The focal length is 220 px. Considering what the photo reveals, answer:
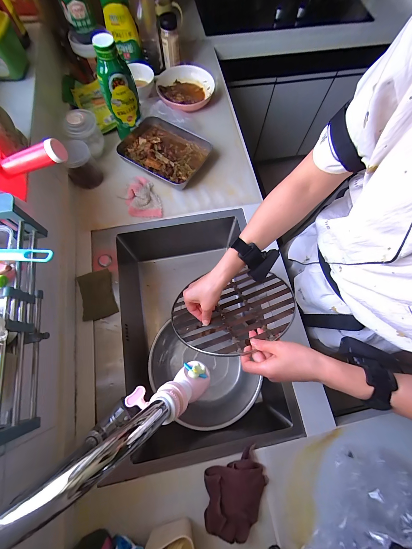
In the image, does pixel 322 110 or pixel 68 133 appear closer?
pixel 68 133

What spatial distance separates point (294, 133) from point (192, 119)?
116.4 centimetres

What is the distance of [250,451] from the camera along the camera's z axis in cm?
46.6

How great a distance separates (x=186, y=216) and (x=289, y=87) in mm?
1198

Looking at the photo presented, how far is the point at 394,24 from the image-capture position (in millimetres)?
1123

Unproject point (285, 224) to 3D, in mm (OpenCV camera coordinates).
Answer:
(139, -86, 380)

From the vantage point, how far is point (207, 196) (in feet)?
2.20

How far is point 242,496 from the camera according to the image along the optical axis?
423mm

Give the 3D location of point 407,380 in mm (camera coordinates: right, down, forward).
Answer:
(278, 146, 302)

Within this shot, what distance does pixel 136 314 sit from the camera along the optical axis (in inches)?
30.16

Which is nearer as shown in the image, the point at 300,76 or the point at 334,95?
the point at 300,76

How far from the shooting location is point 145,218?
65.3 cm

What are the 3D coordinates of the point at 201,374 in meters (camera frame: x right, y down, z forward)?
(-0.006, 0.143, 0.314)

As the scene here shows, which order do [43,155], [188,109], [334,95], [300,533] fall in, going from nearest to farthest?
[43,155]
[300,533]
[188,109]
[334,95]

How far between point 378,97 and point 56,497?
419mm

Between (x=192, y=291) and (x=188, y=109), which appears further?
(x=188, y=109)

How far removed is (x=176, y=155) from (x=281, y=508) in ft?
3.05

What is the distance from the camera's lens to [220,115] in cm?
82.5

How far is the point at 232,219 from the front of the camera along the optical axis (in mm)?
685

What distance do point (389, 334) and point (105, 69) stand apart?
0.85 metres

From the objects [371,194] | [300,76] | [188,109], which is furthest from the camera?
[300,76]

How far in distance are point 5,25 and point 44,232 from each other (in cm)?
59.8

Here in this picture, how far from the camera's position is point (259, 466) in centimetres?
44.8
